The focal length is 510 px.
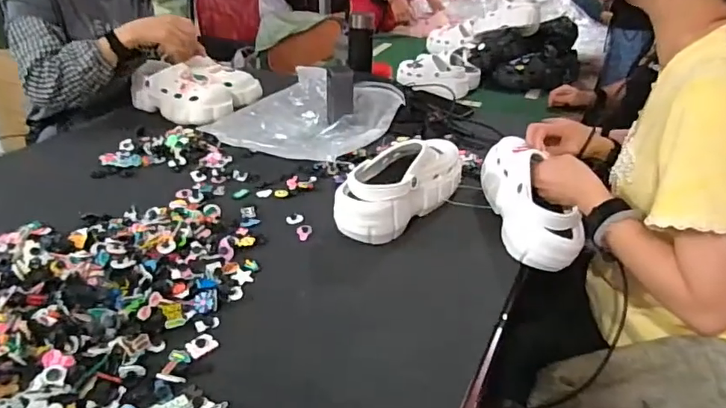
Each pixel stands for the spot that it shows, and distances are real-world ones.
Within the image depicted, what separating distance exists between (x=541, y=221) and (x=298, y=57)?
2.036 metres

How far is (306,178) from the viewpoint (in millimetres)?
927

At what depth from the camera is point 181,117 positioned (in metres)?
1.140

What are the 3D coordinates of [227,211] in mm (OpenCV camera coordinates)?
(-219, 13, 816)

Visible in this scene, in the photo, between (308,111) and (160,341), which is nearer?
(160,341)

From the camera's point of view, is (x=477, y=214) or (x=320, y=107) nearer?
(x=477, y=214)

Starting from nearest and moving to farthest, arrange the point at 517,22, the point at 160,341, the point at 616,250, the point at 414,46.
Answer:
the point at 160,341 → the point at 616,250 → the point at 517,22 → the point at 414,46

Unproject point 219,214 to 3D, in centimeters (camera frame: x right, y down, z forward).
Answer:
(-22.9, 1.6, 80.7)

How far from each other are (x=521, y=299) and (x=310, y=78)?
0.716m

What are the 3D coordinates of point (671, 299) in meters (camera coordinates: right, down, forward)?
(0.369, 0.114, 0.606)

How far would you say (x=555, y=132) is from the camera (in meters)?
0.856

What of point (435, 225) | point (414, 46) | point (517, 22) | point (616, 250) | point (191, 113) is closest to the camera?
point (616, 250)

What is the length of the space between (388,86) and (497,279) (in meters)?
0.593

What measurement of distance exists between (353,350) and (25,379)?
33.3cm

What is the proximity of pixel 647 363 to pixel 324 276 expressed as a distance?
1.516 ft

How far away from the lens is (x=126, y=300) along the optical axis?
59.0cm

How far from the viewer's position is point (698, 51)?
60.8 cm

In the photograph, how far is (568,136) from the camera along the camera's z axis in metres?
0.854

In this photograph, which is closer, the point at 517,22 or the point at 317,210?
the point at 317,210

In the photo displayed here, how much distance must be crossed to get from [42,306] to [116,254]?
100mm

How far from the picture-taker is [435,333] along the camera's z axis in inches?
24.23

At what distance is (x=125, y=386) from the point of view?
51.3 centimetres

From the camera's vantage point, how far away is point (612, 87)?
5.645ft
